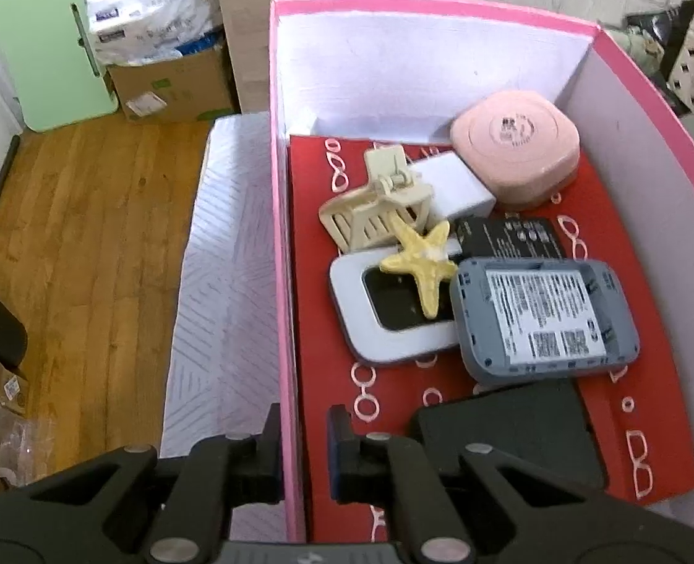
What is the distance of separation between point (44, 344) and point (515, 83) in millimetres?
1097

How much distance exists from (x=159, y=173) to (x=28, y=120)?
0.636 m

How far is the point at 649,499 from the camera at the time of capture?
0.552 ft

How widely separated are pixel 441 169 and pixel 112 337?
91.9 centimetres

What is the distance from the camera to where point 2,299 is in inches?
38.65

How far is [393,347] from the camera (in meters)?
0.202

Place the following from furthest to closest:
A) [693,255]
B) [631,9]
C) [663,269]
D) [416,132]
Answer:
[631,9] → [416,132] → [663,269] → [693,255]

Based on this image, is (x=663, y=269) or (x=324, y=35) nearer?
(x=663, y=269)

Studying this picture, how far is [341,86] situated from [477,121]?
0.085m

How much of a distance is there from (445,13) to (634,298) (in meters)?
0.186

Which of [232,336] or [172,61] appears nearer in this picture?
[232,336]

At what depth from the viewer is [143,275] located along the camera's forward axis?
3.364 feet

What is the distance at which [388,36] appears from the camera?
0.778ft

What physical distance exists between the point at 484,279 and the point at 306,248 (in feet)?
0.290

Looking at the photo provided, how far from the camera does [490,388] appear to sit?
7.71 inches

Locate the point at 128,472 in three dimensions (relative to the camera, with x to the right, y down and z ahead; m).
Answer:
(-0.041, 0.036, 0.076)

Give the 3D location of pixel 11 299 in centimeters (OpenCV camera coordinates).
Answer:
(-87.4, 3.3, 98.4)

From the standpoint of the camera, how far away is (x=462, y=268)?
0.210 m

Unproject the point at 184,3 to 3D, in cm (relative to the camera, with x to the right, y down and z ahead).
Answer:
(-39.1, -71.5, 96.8)

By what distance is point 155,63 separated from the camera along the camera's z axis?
1.087m

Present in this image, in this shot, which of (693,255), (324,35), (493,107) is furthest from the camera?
(493,107)

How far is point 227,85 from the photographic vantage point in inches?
46.86

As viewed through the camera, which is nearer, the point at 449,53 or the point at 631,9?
the point at 449,53
